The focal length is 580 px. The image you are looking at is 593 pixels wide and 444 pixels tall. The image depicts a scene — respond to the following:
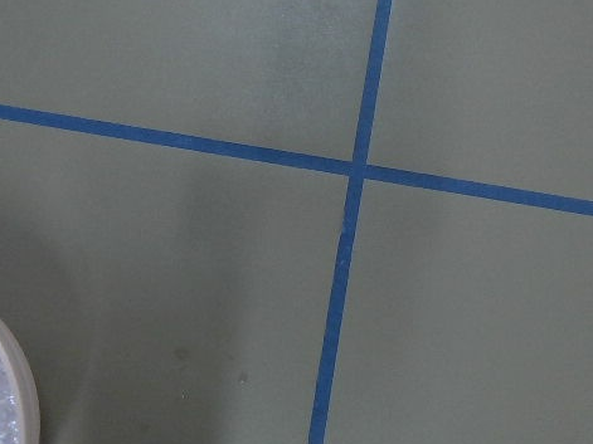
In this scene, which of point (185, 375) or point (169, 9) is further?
point (169, 9)

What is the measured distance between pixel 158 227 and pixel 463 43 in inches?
9.88

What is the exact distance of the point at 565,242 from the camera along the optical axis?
1.327ft

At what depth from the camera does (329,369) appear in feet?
1.260

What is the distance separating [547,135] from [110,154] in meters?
0.303

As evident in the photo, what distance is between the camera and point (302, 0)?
0.420 meters

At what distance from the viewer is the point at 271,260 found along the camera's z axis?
0.392m

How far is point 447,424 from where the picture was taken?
0.383m

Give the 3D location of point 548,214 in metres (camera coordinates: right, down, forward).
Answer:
(0.171, -0.005, 0.407)

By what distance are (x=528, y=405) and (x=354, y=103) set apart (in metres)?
0.232

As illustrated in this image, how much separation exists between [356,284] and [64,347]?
0.198m

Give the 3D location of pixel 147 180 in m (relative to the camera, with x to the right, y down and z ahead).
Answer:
(-0.102, -0.029, 0.395)

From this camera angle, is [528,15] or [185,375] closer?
[185,375]

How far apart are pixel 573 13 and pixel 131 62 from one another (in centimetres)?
31.7

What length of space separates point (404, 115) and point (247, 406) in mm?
225

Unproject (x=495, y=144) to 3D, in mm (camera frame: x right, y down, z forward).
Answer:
(137, -54, 412)

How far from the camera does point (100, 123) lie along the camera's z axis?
399 mm

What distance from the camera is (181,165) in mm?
398

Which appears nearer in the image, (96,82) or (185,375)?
(185,375)

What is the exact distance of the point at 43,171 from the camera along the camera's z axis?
392 millimetres

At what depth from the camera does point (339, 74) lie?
1.356ft
